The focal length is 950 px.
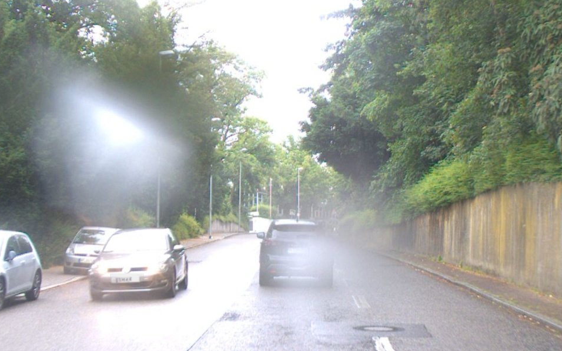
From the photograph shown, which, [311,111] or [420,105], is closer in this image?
[420,105]

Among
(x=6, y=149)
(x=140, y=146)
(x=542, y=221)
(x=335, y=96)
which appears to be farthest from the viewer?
(x=335, y=96)

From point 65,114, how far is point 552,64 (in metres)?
18.3

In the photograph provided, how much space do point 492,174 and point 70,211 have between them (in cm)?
1769

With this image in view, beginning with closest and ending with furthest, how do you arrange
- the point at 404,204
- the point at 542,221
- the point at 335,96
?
the point at 542,221, the point at 404,204, the point at 335,96

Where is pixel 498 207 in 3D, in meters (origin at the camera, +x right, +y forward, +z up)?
(6.13, 26.65, -0.85)

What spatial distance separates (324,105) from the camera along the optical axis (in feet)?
189

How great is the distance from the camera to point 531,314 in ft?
54.6

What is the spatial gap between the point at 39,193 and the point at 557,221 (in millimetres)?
17114

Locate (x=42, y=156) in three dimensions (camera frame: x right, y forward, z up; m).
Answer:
(-7.58, 30.23, 0.57)

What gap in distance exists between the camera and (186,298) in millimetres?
18976

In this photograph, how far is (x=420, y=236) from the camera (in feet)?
145

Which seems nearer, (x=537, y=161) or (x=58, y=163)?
(x=537, y=161)

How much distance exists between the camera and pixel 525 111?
21.2m

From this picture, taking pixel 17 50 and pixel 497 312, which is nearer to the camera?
pixel 497 312

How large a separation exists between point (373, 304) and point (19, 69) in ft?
54.6

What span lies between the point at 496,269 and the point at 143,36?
32.4 metres

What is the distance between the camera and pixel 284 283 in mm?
23262

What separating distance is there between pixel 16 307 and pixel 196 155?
51.5m

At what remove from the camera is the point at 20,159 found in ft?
94.5

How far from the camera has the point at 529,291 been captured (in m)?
20.7

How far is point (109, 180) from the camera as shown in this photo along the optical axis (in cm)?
4040

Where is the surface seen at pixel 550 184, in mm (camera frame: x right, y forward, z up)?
(5893, 20693, -196)
